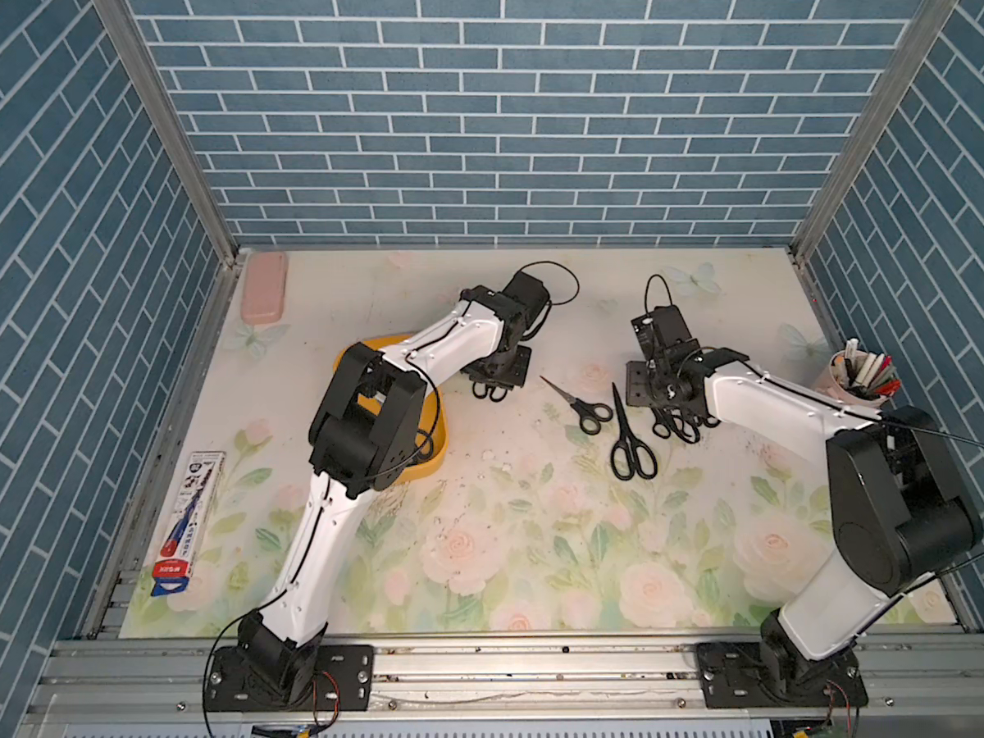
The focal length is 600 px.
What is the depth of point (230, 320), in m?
1.121
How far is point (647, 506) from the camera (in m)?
0.900
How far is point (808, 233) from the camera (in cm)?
123.0
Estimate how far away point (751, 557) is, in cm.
85.5
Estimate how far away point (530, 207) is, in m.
1.196
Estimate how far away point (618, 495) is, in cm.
90.9
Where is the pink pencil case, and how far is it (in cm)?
(263, 289), 113.6 cm
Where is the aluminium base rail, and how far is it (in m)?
(626, 712), 0.732 m
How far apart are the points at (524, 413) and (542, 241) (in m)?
0.410
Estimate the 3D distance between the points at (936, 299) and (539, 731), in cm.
81.6
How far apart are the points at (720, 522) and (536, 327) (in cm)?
39.2
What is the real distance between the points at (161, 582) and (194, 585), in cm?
4.5
